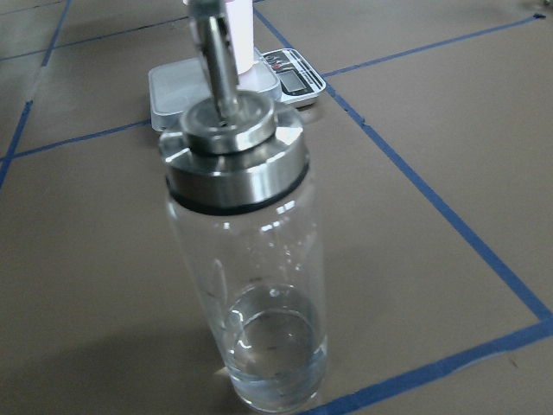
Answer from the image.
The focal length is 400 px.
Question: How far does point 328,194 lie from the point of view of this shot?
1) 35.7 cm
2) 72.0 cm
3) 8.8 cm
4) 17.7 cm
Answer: 1

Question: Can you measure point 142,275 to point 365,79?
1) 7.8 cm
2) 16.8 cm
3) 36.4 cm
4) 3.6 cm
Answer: 3

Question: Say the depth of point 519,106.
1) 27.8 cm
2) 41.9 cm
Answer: 2

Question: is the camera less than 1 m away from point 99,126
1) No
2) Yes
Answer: 2

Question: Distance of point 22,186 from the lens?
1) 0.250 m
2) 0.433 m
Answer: 2

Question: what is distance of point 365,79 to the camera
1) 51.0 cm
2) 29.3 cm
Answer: 1

